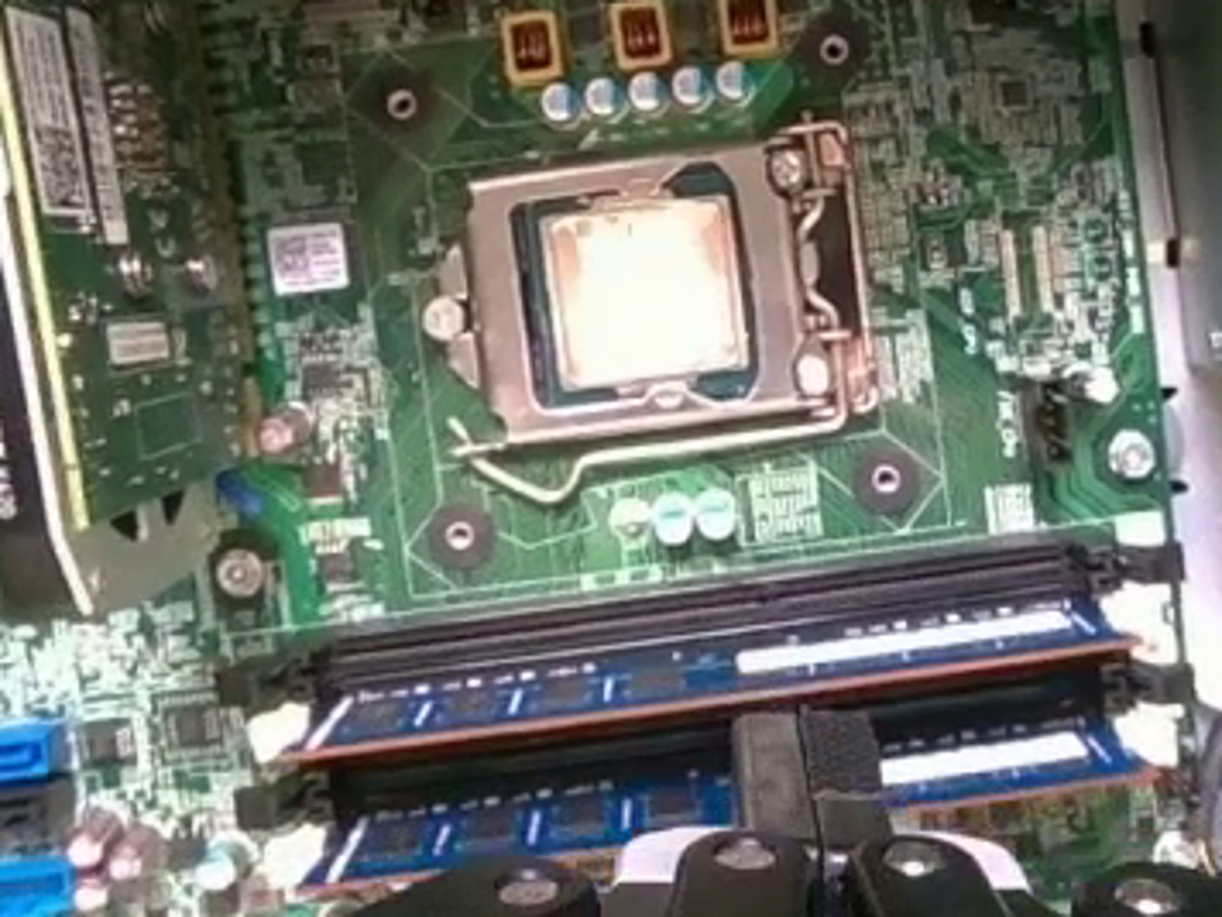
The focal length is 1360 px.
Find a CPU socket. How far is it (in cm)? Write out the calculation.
Location: (674, 297)
Endpoints: (448, 352), (864, 283)
Size in pixels = √((864 - 448)² + (352 - 283)²) = 422 px
Actual size ≈ 7.3 cm
Depth = focal length × actual size / size in pixels = 1360 × 7.3 / 422 = 23.5 cm
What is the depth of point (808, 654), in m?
0.222
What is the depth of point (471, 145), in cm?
23.4
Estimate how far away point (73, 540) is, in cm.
16.8
